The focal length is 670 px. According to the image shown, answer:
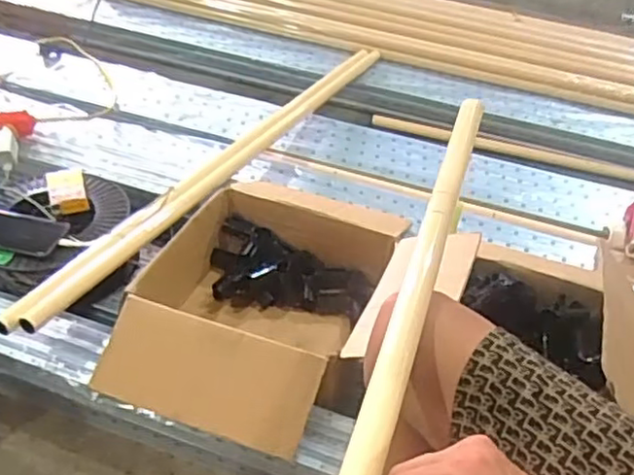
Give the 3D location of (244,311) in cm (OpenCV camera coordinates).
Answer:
(-11.5, 12.0, 109.8)

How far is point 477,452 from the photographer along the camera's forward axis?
0.350 m

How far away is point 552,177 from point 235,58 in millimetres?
857

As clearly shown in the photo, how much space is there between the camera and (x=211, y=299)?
1.106 meters

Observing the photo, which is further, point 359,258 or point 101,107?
point 101,107

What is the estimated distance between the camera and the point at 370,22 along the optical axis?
1807 millimetres

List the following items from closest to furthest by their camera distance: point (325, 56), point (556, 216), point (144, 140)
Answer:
point (556, 216) < point (144, 140) < point (325, 56)

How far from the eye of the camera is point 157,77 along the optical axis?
1.628 m

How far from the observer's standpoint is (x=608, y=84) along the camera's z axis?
5.264 feet

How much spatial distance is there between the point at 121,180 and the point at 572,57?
118.5cm

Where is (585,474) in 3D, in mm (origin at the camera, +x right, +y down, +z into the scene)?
(189, 167, 452)

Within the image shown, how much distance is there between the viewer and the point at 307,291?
1093 mm

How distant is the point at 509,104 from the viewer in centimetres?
159.7

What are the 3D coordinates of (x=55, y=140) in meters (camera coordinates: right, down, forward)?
(-0.494, -0.186, 1.333)

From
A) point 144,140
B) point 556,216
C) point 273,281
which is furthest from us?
point 144,140

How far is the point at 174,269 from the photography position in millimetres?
1132

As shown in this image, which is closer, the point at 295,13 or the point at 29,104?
the point at 29,104

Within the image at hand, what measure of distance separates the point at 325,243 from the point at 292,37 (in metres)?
0.863

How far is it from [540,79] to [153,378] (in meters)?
1.212

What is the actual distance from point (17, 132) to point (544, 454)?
3.837ft

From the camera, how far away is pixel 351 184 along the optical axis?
1.366 m

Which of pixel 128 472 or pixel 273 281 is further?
pixel 273 281

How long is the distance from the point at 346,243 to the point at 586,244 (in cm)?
48.0
